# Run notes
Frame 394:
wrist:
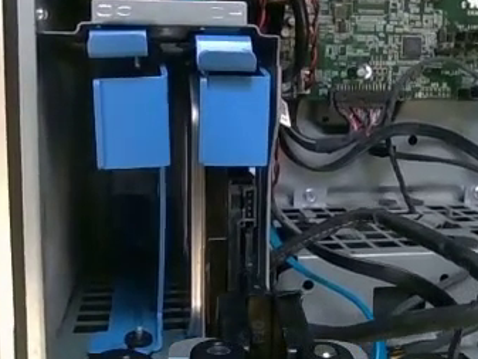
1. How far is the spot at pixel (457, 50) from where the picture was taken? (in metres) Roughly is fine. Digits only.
0.32
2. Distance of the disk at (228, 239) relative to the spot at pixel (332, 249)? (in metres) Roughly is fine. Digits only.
0.08
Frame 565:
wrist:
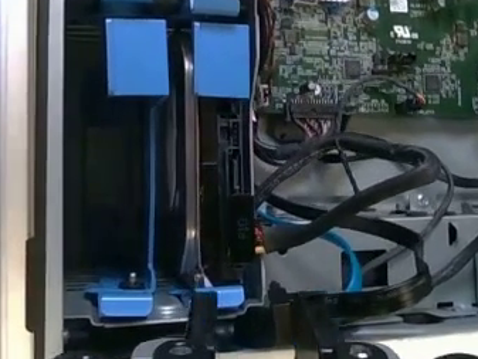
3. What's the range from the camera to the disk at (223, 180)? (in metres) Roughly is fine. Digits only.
0.20
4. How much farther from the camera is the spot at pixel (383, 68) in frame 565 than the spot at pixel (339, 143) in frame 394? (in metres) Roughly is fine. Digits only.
0.06
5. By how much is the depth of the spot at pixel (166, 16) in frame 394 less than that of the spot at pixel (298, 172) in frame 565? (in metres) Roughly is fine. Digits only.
0.20
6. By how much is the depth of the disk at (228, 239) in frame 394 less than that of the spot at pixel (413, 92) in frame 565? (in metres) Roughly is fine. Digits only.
0.18
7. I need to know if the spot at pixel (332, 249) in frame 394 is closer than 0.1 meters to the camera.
nope
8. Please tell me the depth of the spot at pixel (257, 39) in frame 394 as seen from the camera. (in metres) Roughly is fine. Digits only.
0.16
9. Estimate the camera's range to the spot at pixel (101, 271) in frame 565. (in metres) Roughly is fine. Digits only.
0.27
